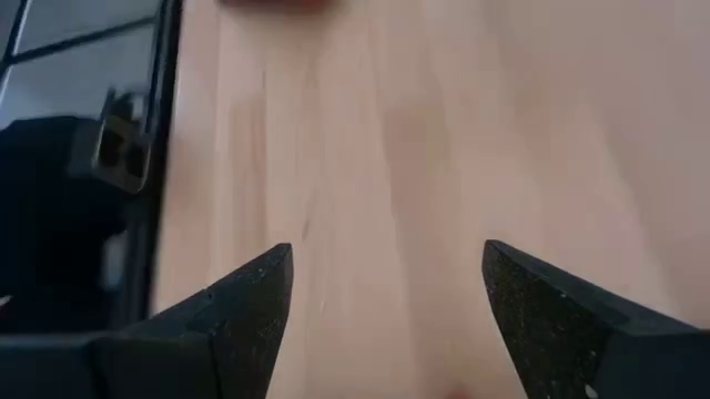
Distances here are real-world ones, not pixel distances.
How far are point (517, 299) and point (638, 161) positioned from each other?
0.661ft

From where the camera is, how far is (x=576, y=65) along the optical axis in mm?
255

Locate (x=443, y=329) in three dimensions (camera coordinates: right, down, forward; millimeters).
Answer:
(53, 79, 216)

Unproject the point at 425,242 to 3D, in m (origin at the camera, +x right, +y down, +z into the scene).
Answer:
(0.046, 0.029, 0.236)

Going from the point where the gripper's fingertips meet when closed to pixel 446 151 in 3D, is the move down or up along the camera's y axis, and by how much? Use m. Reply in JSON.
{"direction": "up", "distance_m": 0.052}

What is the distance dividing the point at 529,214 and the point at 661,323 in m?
0.18

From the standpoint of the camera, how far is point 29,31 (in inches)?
16.32

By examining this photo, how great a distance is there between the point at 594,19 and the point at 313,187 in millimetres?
243

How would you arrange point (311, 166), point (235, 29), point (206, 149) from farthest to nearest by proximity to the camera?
point (235, 29)
point (206, 149)
point (311, 166)

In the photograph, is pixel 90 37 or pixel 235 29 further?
pixel 90 37

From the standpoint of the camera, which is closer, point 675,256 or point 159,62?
point 675,256

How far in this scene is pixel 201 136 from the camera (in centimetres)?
30.7

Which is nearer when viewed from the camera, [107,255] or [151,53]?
[107,255]

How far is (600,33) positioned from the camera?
259mm

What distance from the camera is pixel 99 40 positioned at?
38.2cm

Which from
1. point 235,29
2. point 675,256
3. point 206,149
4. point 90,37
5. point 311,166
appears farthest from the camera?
point 90,37

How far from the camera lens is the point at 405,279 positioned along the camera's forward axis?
0.23 metres

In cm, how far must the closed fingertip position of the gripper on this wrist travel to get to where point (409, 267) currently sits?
12.9

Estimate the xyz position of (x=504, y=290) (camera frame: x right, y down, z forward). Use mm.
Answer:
(39, 24, 92)

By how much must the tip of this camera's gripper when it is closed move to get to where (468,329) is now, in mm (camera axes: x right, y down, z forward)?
(57, 60, 104)

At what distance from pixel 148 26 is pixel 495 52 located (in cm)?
34.3

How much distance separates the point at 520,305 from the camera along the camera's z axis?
8.5 centimetres

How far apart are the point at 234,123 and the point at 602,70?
0.926ft

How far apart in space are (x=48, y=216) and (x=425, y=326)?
12.97 inches

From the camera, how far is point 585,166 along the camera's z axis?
23.0cm

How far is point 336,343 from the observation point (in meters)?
0.23

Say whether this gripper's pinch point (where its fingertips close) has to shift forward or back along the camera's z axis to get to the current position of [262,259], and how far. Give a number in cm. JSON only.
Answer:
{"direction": "back", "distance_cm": 2.0}
